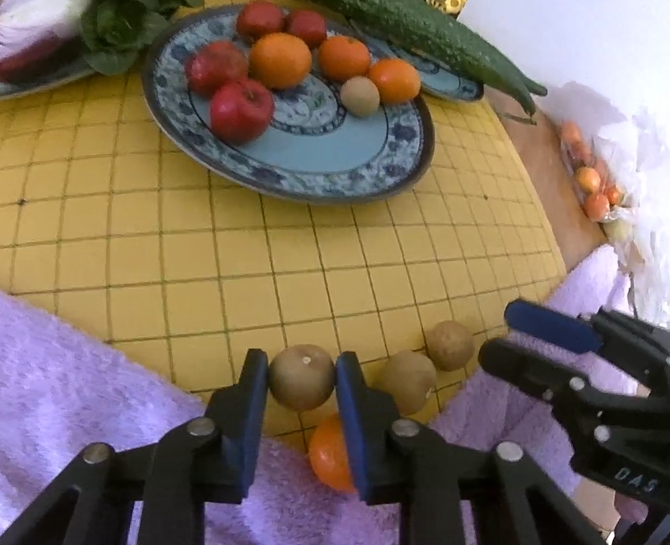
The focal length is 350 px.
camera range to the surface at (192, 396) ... 0.114 metres
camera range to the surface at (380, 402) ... 0.091 metres
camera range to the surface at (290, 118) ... 0.178 metres
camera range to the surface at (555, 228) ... 0.279 metres
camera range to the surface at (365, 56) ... 0.191 metres
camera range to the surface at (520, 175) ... 0.274 metres
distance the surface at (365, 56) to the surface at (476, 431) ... 0.223 metres
